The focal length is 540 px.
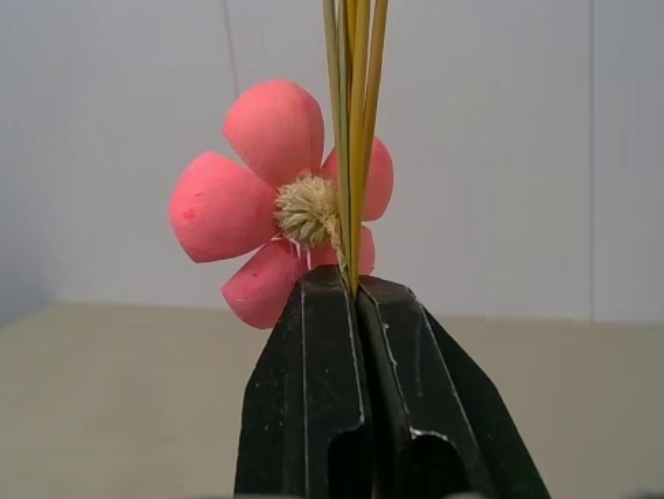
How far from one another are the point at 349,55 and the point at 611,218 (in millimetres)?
534

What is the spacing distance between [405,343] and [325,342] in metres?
0.010

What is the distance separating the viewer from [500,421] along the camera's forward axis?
6.3 centimetres

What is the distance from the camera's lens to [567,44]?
50.2 cm

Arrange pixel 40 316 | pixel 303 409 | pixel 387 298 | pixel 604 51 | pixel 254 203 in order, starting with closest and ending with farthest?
pixel 303 409, pixel 387 298, pixel 254 203, pixel 604 51, pixel 40 316

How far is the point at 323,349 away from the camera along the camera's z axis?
0.068 m

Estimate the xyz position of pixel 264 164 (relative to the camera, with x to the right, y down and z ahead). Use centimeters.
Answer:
(-1.3, -1.7, 10.5)

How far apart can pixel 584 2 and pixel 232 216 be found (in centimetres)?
50.2

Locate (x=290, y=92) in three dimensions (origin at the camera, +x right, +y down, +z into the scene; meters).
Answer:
(-0.008, -0.031, 0.105)

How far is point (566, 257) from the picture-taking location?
578 mm

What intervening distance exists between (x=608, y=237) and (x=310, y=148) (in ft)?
1.743

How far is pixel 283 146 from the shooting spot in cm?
10.4

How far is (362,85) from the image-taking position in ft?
0.303

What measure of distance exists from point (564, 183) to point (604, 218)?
0.052 meters

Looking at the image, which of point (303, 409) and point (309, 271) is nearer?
point (303, 409)

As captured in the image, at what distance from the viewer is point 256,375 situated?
0.223ft

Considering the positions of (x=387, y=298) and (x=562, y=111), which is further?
(x=562, y=111)

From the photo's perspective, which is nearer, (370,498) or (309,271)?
(370,498)

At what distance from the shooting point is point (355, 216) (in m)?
0.099

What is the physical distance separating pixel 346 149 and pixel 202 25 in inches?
22.75

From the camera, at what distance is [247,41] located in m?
0.595

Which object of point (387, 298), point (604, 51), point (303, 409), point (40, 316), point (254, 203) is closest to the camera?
point (303, 409)

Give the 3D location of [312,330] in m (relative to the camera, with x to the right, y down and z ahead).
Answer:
(-0.003, 0.011, 0.073)
